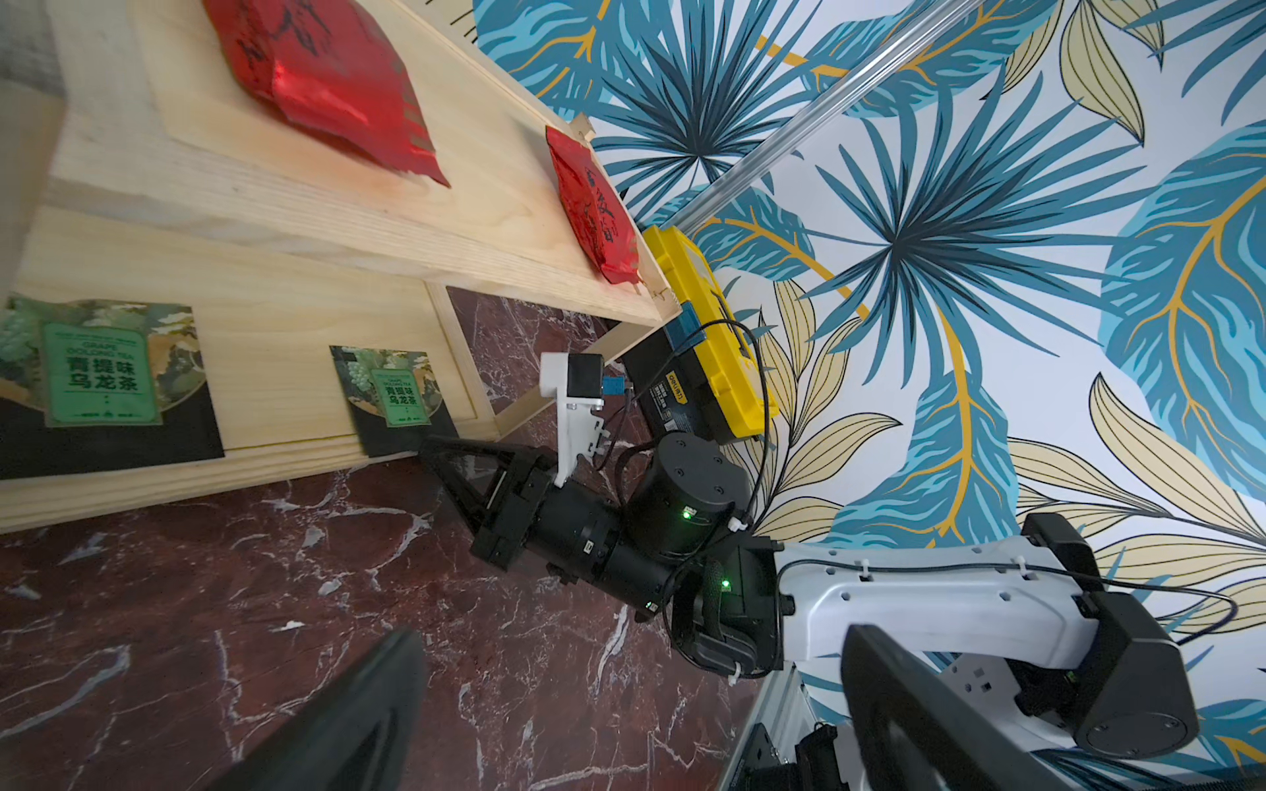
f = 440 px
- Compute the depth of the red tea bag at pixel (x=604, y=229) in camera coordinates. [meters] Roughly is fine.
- ~0.28 m
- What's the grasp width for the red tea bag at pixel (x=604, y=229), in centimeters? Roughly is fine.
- ~4 cm
